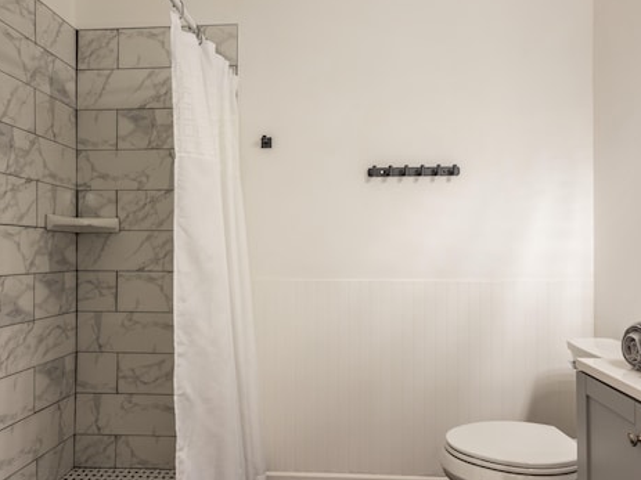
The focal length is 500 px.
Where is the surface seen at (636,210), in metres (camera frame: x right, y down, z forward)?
(1.21, -0.11, 1.90)

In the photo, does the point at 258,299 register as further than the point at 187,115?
Yes

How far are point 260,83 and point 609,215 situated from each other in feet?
5.35

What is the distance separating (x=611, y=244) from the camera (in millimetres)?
2076

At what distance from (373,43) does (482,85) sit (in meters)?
0.53

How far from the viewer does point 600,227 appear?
2.17m

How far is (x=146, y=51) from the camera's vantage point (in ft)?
7.84

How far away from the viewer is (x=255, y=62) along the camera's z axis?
2.31m

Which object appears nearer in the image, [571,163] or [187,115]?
[187,115]

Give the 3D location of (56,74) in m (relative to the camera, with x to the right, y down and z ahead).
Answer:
(-1.18, -0.74, 2.26)

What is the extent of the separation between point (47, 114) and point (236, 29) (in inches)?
36.0

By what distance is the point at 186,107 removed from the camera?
1.71m

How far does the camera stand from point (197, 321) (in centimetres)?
168

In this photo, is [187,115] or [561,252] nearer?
[187,115]

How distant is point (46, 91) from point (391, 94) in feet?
4.96

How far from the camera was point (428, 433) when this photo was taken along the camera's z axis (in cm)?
220

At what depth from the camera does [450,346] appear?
2212 mm

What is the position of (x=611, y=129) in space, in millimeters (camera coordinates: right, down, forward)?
(1218, -463, 2087)

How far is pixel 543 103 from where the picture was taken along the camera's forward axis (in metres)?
2.23

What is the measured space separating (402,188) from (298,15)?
92 centimetres

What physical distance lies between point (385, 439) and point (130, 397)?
1212 millimetres
